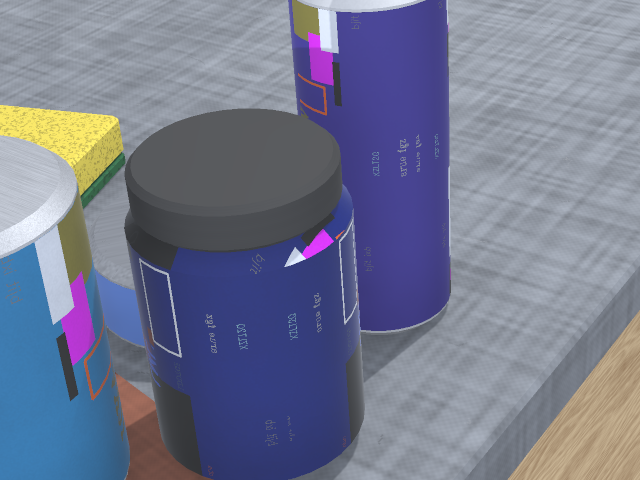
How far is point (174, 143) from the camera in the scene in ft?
1.21

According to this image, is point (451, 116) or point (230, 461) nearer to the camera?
point (230, 461)

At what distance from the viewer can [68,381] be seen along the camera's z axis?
352mm

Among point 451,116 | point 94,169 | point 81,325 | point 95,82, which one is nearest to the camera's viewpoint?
point 81,325

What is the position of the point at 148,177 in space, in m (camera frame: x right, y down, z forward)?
(-0.049, -0.018, 0.352)

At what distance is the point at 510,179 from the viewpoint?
0.55 m

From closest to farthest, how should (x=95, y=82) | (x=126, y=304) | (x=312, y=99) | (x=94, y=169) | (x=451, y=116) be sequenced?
(x=312, y=99) → (x=126, y=304) → (x=94, y=169) → (x=451, y=116) → (x=95, y=82)

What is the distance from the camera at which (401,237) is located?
0.43 meters

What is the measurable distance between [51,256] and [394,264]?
14.3cm

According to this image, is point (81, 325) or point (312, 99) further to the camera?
point (312, 99)

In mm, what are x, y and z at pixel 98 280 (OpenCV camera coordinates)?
(-82, 15, 454)

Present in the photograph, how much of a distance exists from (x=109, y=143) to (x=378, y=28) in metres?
0.21

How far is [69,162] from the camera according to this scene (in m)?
0.54

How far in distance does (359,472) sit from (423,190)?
0.10 metres

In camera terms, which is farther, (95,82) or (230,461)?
(95,82)

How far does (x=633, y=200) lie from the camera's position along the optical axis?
526mm

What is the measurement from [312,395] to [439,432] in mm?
59

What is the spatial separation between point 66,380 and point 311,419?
7.6cm

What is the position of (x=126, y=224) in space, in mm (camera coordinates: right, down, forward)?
(-58, -5, 368)

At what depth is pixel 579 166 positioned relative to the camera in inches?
21.80

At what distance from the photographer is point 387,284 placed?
0.44 metres

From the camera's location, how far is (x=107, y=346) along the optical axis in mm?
375

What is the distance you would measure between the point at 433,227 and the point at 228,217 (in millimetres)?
121
